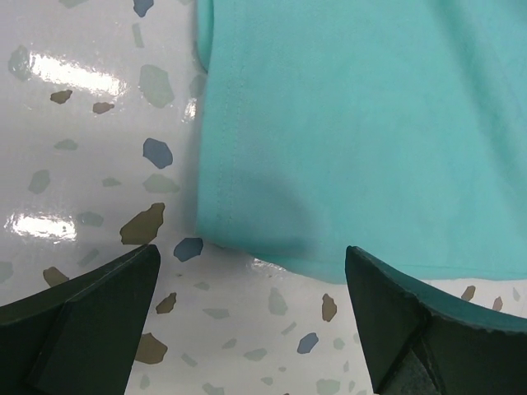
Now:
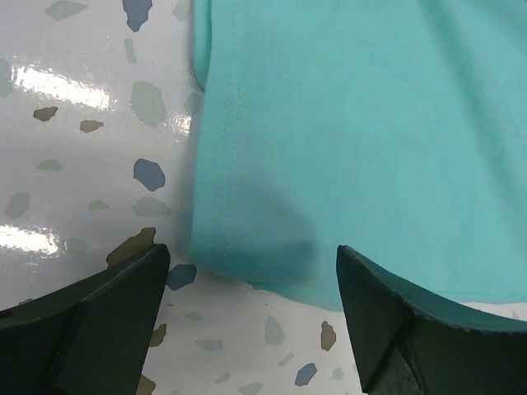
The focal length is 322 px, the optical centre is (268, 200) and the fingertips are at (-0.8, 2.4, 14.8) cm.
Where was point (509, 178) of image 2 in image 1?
[510, 157]
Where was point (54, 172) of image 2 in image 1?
[71, 151]
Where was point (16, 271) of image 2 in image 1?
[40, 242]
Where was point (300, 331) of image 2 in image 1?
[302, 302]
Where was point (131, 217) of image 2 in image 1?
[141, 193]
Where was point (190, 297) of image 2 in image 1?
[198, 268]
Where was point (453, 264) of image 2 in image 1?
[453, 241]
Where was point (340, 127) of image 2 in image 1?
[340, 106]
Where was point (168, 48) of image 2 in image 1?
[173, 32]
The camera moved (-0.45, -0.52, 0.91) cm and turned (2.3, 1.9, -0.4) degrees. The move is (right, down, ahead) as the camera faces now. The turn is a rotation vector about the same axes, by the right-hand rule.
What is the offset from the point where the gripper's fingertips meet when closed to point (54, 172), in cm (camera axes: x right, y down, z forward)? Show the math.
Match in image 1: (71, 151)
Lens distortion: small
With the camera's turn undone = (71, 151) rotated by (-2.3, -1.9, 0.4) degrees = (57, 162)
Shift in y = 162 − 172 = -10 px
Pixels from centre = 162 − 200 = -38 px
Depth = (focal length × move down − pixels from centre × move ahead) / shift = (322 × (-0.52) − (-38) × 0.91) / (-10) = (-167.44 − (-34.58)) / (-10) = -132.86 / (-10) = 13.3 cm
Right of the camera = (x − centre x) × depth / focal length = (54 − 268) × 13.3 / 322 = -8.8 cm
Down from the camera = (y − centre y) × depth / focal length = (172 − 200) × 13.3 / 322 = -1.2 cm
From the fingertips = (right, down, depth) − fingertips = (-8.8, -1.2, 13.3) − (-0.8, 2.4, 14.8) = (-8.0, -3.6, -1.5) cm
Between the fingers? no
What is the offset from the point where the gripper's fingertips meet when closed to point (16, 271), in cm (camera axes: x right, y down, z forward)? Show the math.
Match in image 1: (40, 242)
Lens distortion: small
With the camera's turn undone = (40, 242) rotated by (-2.3, -1.9, 0.4) degrees = (22, 255)
Shift in y = 255 − 271 = -16 px
Pixels from centre = 255 − 200 = 55 px
Depth = (focal length × move down − pixels from centre × move ahead) / shift = (322 × (-0.52) − 55 × 0.91) / (-16) = (-167.44 − 50.05) / (-16) = -217.49 / (-16) = 13.6 cm
Right of the camera ≈ -10.8 cm
Down from the camera ≈ 3.1 cm
From the fingertips = (right, down, depth) − fingertips = (-10.8, 3.1, 13.6) − (-0.8, 2.4, 14.8) = (-10.0, 0.7, -1.2) cm
Between the fingers? no
